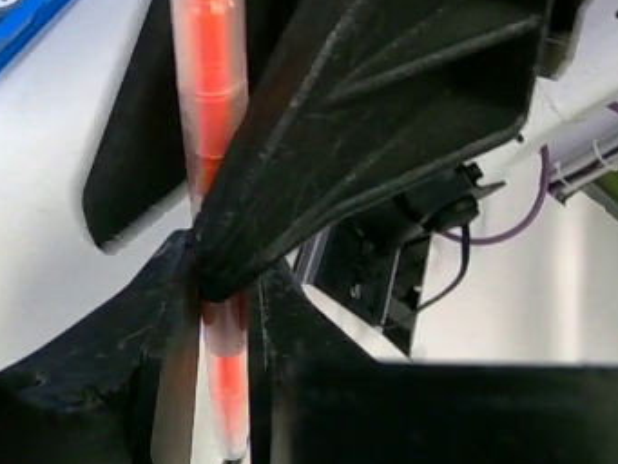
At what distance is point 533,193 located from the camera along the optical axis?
0.899 m

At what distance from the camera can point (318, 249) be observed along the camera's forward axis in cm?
62.7

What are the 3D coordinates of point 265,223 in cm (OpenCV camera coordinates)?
(-0.7, -0.1, 11.2)

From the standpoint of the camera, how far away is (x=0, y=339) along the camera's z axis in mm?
436

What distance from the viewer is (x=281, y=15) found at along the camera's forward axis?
0.454 feet

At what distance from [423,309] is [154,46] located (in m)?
0.595

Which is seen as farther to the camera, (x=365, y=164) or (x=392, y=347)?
(x=392, y=347)

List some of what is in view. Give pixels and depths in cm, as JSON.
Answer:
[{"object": "pen", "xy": [202, 6], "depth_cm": 10.4}]

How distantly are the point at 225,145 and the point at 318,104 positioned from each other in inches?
0.72

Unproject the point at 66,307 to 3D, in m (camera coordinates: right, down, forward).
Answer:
(-0.163, 0.050, 0.471)

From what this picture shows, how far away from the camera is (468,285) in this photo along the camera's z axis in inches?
29.30

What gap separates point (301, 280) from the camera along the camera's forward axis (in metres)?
0.605

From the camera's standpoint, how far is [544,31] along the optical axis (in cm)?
13.4

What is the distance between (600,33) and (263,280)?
0.430m

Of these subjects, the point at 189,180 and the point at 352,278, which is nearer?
the point at 189,180

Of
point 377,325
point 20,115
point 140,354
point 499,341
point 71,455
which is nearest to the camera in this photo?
point 71,455

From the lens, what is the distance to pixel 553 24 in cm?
14.7

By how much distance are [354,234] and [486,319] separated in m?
0.178
